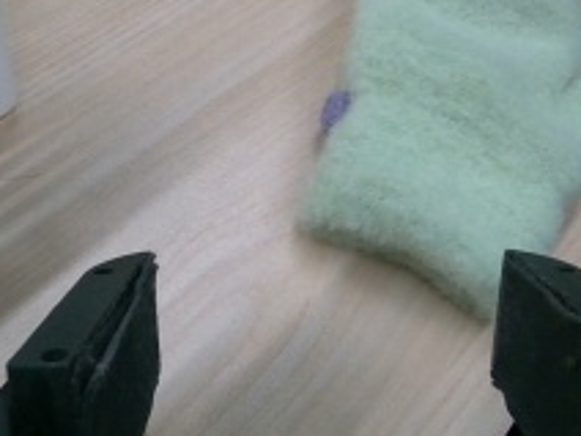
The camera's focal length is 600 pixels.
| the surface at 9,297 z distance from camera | 13 centimetres |
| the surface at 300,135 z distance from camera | 16 centimetres |
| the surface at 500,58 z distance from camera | 16 centimetres |
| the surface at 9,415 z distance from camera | 6 centimetres |
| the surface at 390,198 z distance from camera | 14 centimetres |
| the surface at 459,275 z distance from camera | 14 centimetres |
